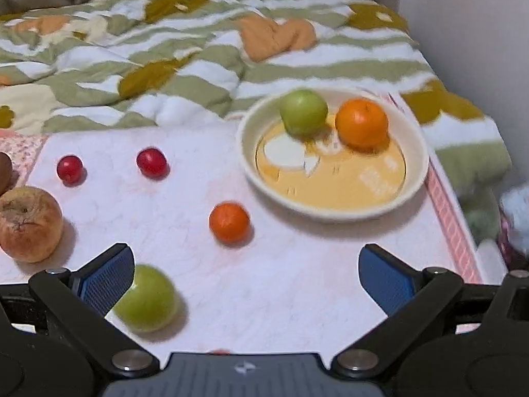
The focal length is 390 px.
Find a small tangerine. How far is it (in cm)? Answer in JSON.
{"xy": [231, 222], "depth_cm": 32.8}
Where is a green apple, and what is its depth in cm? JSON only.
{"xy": [304, 112], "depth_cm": 41.0}
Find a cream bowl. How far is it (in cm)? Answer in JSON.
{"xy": [419, 176], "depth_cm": 34.3}
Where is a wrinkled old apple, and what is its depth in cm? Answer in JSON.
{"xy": [27, 217], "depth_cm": 29.8}
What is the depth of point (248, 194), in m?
0.384
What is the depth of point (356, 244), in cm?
33.3
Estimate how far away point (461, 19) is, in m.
0.924
